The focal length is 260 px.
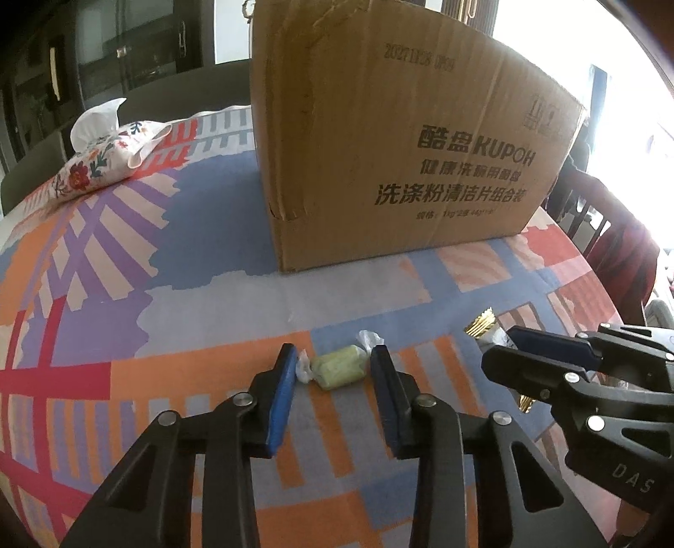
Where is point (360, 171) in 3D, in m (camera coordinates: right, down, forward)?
(0.012, -0.052, 0.110)

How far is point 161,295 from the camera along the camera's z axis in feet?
0.466

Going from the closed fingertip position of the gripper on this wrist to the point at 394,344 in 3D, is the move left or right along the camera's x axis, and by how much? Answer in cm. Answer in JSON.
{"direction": "right", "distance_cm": 3.3}

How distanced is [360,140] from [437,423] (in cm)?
10.8

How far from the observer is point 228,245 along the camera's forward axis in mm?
171

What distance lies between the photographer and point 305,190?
0.362ft

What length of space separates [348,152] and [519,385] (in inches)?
4.87

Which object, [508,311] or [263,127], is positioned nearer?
[263,127]

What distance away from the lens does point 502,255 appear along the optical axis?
18.9 centimetres

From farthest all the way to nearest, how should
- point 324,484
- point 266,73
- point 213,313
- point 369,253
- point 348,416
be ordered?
point 369,253
point 213,313
point 348,416
point 324,484
point 266,73

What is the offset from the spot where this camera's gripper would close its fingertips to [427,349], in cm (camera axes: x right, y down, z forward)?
(5.3, 0.0, 0.5)

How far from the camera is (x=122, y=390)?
0.102 m

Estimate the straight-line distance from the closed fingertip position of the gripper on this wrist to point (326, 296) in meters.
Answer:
0.036

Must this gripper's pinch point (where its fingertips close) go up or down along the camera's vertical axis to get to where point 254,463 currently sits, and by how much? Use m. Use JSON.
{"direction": "down", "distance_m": 0.046}

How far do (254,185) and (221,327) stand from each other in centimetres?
14.4

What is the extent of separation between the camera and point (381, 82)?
0.075 metres

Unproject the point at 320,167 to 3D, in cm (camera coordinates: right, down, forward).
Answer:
(-0.6, -5.1, 10.2)

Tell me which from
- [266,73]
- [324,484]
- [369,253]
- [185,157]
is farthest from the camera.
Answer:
[185,157]

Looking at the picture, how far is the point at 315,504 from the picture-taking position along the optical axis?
0.084 m

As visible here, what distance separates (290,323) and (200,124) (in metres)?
0.392

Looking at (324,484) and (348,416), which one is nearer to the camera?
(324,484)

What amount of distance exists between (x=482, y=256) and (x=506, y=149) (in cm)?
9.4

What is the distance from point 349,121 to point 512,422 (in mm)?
123

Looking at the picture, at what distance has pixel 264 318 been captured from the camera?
0.459ft

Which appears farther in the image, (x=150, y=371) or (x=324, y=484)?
(x=150, y=371)

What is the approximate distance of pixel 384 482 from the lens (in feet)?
0.304

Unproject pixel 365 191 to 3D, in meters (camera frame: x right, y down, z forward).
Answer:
(0.016, -0.047, 0.120)
